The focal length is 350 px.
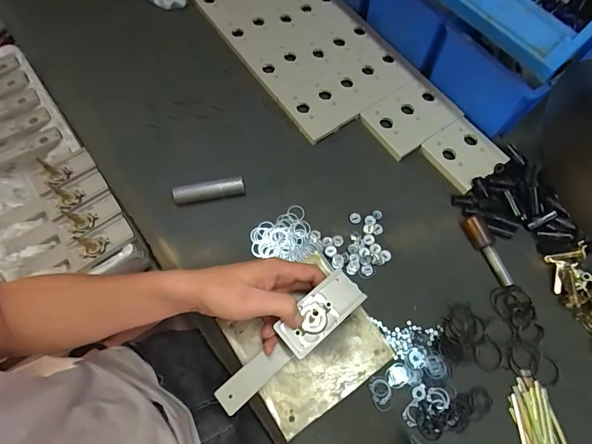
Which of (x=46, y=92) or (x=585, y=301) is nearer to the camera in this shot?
(x=585, y=301)

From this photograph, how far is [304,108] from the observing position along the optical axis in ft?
1.774

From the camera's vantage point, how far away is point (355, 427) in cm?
38.9

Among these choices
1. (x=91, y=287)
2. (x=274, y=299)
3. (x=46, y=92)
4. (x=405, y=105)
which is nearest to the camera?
(x=274, y=299)

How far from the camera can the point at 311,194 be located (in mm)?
513

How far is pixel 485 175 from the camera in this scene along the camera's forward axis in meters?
0.491

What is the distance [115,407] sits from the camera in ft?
1.324

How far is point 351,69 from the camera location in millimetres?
563

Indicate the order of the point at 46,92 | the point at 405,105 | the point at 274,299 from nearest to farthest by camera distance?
the point at 274,299, the point at 405,105, the point at 46,92

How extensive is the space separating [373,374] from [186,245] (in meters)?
0.286

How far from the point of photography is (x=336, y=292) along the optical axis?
0.377 meters

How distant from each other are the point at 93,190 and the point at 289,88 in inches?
13.48

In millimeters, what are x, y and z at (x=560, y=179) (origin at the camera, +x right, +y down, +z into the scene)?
(373, -61, 498)

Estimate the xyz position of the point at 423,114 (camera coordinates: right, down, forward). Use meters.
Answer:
(0.193, -0.164, 0.535)

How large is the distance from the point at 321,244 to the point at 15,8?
0.666m

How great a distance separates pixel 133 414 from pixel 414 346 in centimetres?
33.7

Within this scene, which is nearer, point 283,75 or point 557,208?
point 557,208

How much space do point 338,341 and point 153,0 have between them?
64.4cm

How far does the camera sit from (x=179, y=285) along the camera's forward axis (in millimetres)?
351

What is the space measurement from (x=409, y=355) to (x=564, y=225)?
272 mm

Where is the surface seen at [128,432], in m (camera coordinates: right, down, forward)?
(-0.182, 0.228, 0.384)

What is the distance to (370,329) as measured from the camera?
0.409 m

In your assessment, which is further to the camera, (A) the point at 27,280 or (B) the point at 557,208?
(B) the point at 557,208
